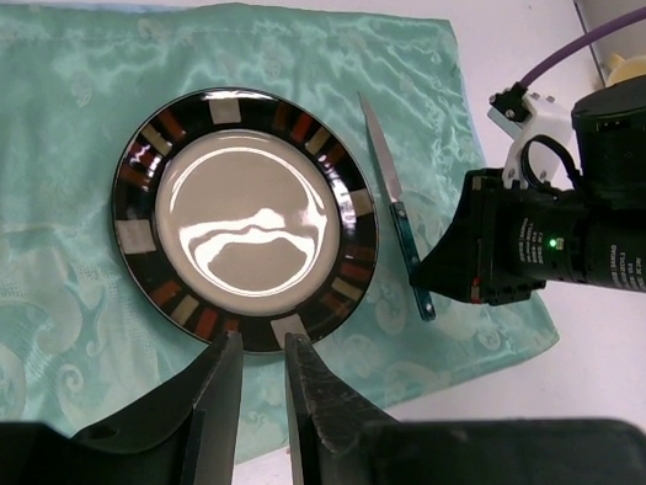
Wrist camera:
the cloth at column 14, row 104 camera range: 35.1 cm
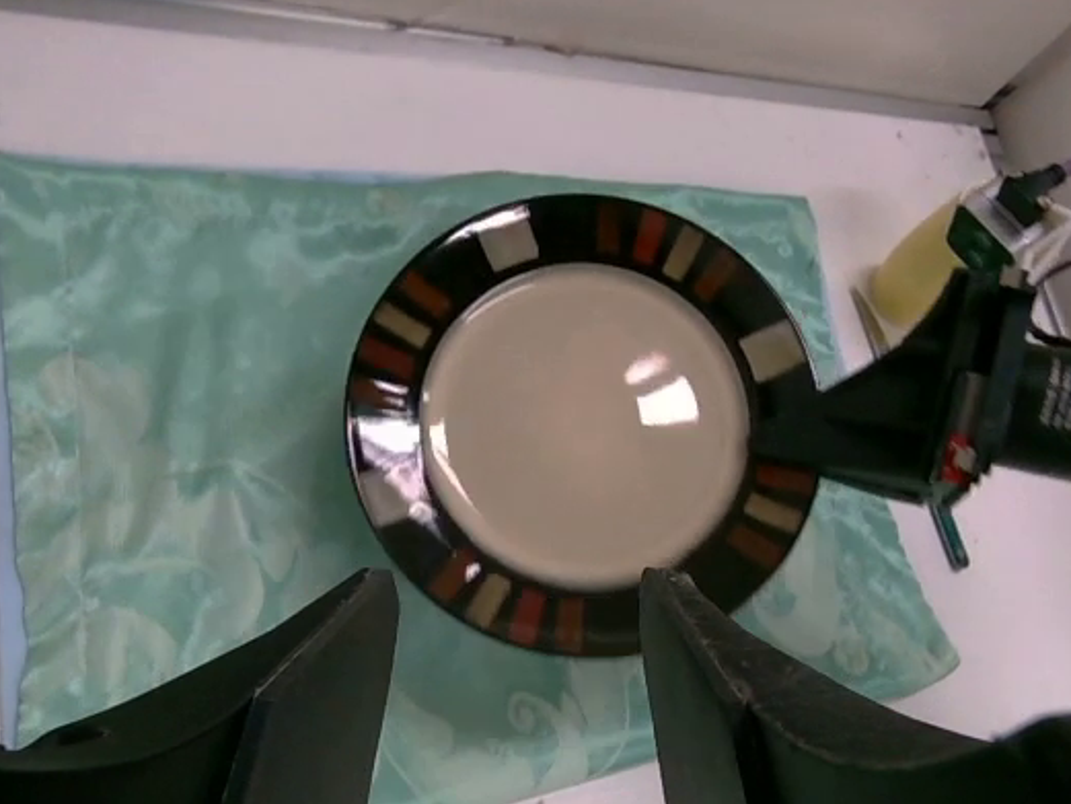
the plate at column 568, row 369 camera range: 38.7 cm
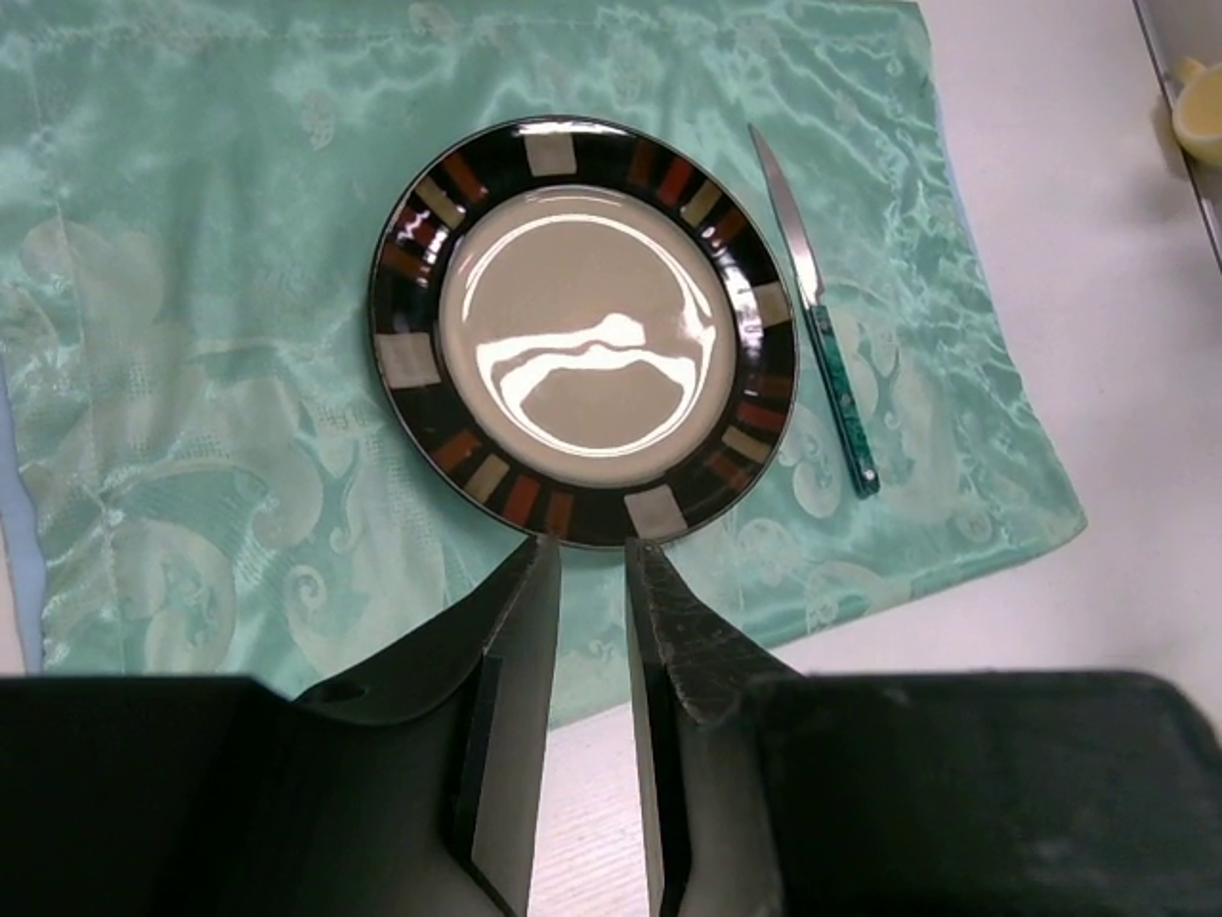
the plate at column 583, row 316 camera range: 38.3 cm
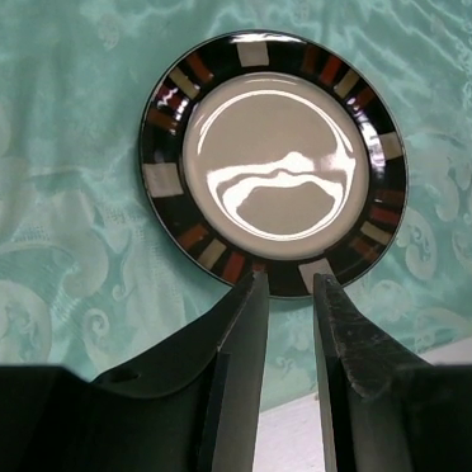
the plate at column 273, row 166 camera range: 40.4 cm
